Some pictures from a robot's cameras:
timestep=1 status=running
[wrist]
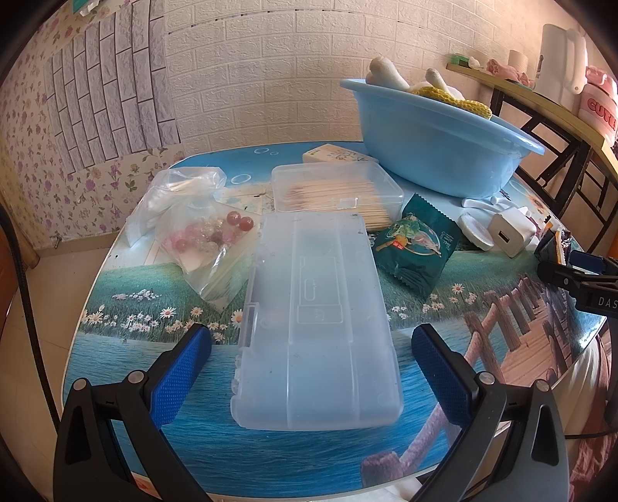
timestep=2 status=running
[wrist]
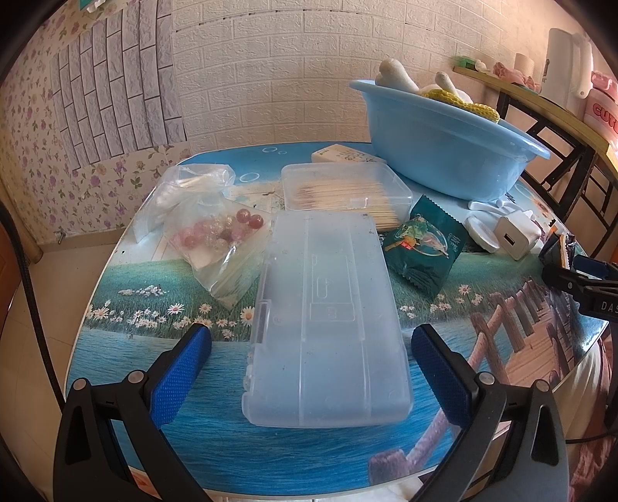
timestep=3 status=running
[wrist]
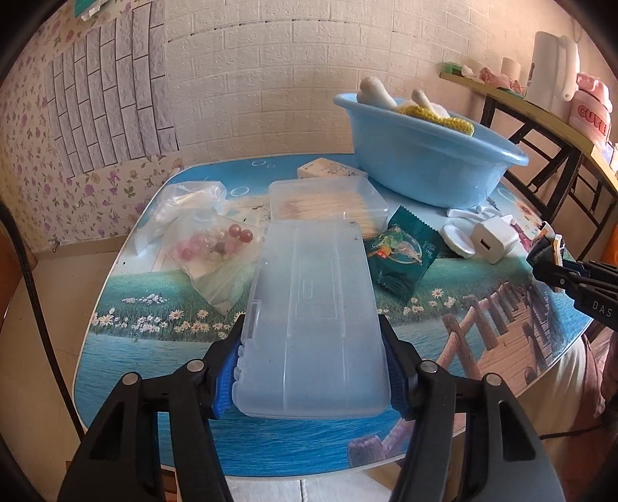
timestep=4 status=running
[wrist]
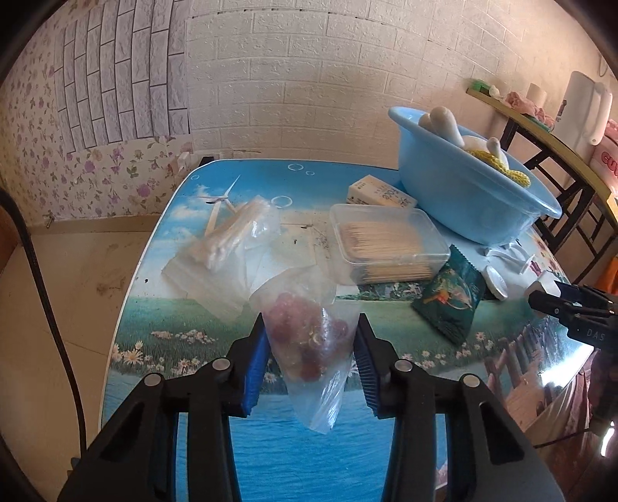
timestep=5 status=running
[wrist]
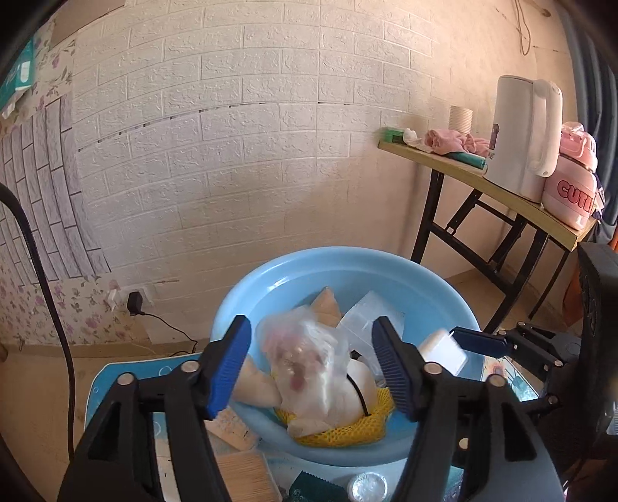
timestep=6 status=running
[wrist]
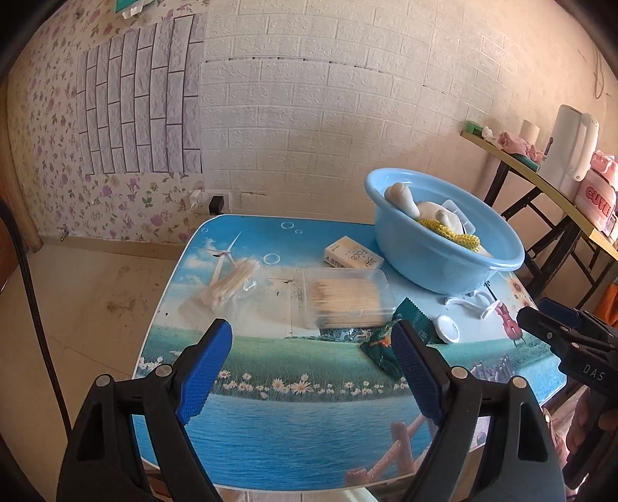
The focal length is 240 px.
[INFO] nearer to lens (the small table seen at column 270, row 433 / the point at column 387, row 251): the small table seen at column 270, row 433
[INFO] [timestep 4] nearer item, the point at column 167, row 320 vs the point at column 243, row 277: the point at column 167, row 320
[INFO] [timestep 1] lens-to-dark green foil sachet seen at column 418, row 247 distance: 14.3 centimeters
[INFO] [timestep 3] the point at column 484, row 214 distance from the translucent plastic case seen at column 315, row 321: 27.5 centimeters
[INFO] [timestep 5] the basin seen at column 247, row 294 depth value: 24.2 centimeters
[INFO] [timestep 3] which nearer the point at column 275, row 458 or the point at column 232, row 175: the point at column 275, row 458
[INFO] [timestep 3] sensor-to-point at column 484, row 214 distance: 23.9 centimeters
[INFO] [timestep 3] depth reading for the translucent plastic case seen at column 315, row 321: 9.5 centimeters
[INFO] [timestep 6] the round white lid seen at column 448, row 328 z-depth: 22.4 centimeters
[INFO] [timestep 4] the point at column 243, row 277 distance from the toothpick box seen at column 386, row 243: 10.4 centimeters
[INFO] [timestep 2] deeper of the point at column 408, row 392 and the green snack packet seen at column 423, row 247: the green snack packet seen at column 423, row 247
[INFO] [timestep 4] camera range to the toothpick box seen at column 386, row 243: 16.1 centimeters
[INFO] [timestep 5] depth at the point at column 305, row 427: 11.0 centimeters
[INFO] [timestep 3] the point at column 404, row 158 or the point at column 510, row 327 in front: the point at column 510, row 327
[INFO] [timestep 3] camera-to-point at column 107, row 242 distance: 87.1 centimeters
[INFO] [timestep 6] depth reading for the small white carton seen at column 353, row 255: 28.4 centimeters
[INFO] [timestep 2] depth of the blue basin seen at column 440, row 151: 17.0 centimeters
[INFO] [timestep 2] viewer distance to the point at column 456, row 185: 18.9 centimeters
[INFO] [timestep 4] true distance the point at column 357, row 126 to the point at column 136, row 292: 72.1 centimeters
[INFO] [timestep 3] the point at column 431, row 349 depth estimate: 12.3 centimeters
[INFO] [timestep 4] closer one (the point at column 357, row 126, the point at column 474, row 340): the point at column 474, row 340
